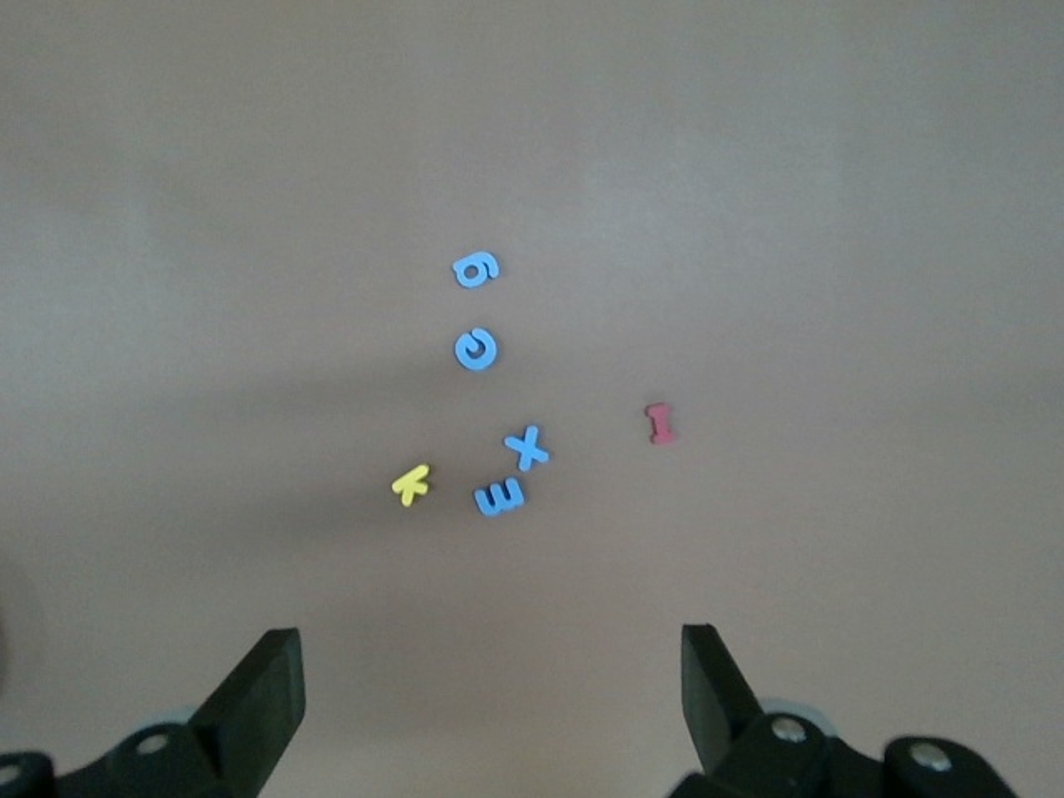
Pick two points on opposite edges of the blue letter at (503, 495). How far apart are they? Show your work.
Physical size ~ 3.9 cm
Opposite edges: (477, 506), (520, 489)
Apparent size = sqrt((520 - 477)**2 + (506 - 489)**2) = 46 px
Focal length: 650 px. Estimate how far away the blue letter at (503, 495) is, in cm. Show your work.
Distance = focal length * physical size / apparent size = 650 * 3.9 / 46 = 55.1 cm
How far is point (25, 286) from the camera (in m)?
0.507
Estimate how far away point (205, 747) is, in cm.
11.0
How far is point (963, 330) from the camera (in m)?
0.509
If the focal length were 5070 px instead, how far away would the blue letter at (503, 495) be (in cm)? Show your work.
Distance = focal length * physical size / apparent size = 5070 * 3.9 / 46 = 429.8 cm
